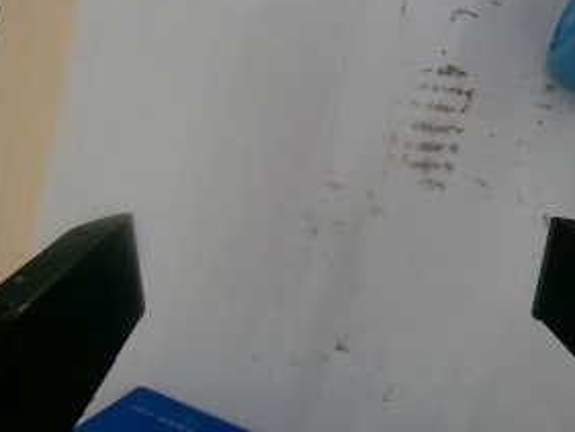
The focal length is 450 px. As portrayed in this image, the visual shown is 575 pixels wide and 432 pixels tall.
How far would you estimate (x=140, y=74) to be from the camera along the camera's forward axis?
30.9 centimetres

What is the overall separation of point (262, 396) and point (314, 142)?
6.74 inches

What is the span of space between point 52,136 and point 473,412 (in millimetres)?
344

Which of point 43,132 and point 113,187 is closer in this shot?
point 113,187

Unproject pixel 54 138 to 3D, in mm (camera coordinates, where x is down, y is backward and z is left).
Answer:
(-58, -330, 173)

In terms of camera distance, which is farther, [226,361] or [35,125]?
[35,125]

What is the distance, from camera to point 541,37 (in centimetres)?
24.5

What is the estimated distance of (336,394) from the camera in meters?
0.28

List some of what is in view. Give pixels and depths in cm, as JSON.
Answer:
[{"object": "stained sheet", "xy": [430, 127], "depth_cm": 26.2}]

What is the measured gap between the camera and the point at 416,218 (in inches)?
10.50

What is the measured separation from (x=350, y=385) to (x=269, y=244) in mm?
104

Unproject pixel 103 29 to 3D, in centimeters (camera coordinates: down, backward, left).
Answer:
(-13.2, -31.5, 13.0)

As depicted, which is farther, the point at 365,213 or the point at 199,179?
the point at 199,179

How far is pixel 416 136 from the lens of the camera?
0.868 ft

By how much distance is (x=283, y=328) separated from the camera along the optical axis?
0.29m

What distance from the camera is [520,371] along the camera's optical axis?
0.839 ft

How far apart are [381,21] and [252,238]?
0.513 ft

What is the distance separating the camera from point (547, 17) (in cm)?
24.4
